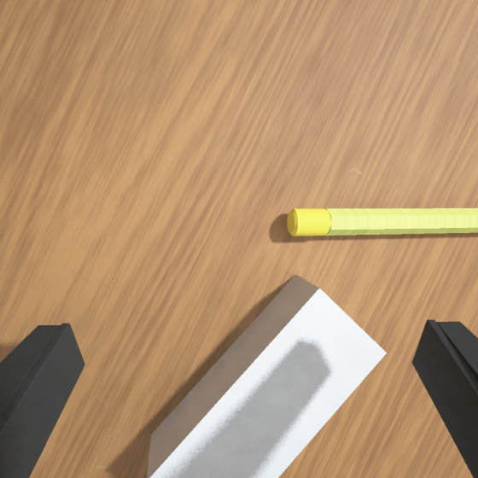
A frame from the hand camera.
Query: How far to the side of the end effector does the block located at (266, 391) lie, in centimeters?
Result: 0.7 cm to the right
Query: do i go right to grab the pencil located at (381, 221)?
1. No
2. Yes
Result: 2
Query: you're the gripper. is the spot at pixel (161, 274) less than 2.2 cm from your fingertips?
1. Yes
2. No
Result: 2
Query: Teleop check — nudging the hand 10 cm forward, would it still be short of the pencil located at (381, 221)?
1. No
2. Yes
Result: 1
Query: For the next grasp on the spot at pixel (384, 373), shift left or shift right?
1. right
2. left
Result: 1
